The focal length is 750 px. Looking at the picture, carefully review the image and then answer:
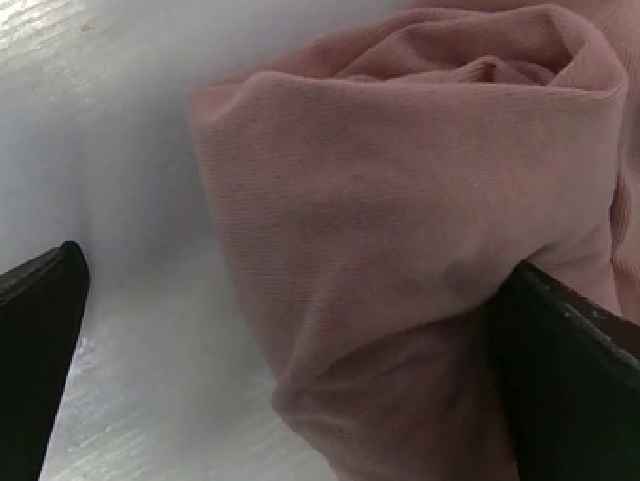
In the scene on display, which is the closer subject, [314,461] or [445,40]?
[445,40]

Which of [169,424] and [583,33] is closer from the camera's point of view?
[583,33]

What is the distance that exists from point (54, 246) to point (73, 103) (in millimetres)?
30

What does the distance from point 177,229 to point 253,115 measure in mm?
41

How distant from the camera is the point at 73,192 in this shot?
0.486ft

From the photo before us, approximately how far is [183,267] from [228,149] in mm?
41

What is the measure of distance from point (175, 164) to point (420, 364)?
2.45 inches

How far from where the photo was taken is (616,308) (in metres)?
0.163

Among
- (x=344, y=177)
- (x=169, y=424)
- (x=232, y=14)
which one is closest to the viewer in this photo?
(x=344, y=177)

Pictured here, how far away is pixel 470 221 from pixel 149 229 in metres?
0.067

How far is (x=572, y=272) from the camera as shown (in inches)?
5.82

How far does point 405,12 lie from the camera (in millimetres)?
142

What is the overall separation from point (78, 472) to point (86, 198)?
0.064m

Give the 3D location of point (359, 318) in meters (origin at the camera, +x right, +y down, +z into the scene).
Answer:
(0.007, 0.013, 0.129)

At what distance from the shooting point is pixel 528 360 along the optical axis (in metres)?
0.123

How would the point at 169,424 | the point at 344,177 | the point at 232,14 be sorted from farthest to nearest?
1. the point at 169,424
2. the point at 232,14
3. the point at 344,177

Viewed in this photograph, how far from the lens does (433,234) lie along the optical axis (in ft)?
0.409

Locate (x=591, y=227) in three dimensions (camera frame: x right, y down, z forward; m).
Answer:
(0.052, -0.003, 0.142)

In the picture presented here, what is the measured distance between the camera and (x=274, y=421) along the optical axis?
6.91 inches

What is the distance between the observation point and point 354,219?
0.405ft

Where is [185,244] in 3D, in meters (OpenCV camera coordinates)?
(-0.028, 0.001, 0.157)

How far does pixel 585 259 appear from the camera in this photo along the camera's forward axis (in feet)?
0.486

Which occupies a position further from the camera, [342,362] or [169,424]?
[169,424]
